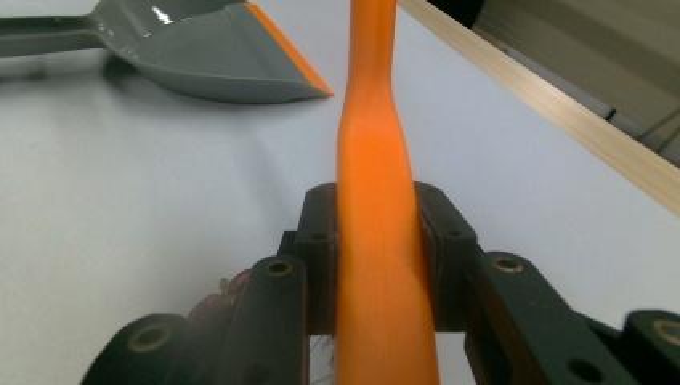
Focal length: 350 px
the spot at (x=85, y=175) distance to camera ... 20 centimetres
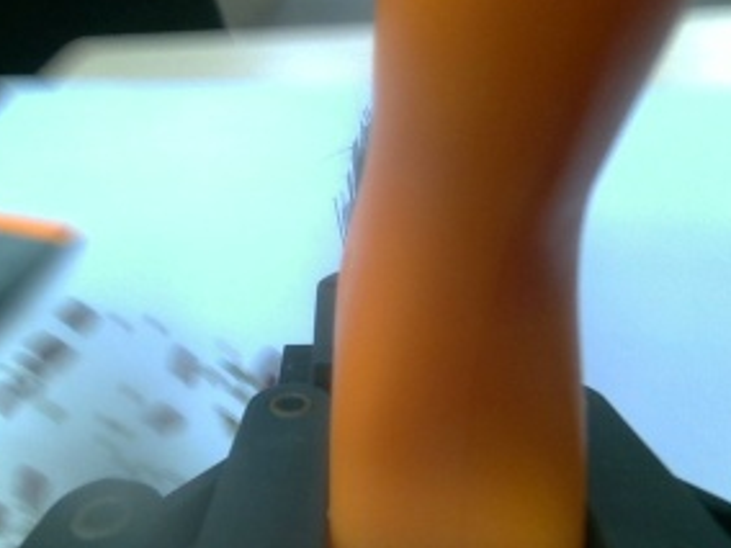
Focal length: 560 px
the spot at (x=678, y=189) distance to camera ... 28 centimetres
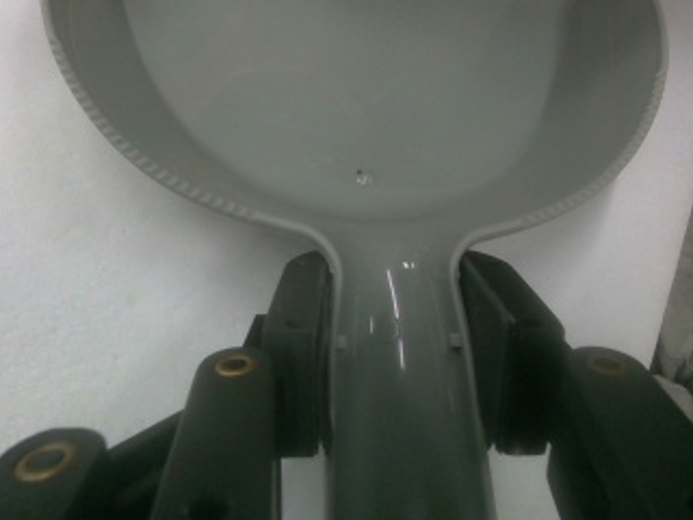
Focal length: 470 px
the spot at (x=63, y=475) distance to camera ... 5 centimetres
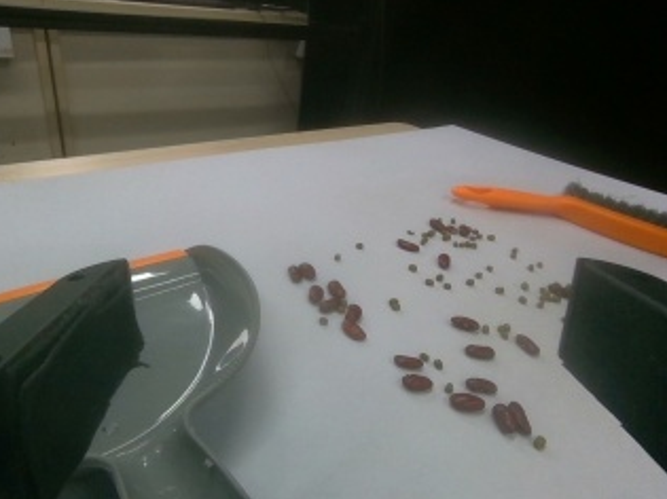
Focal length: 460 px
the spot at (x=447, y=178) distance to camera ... 51 centimetres
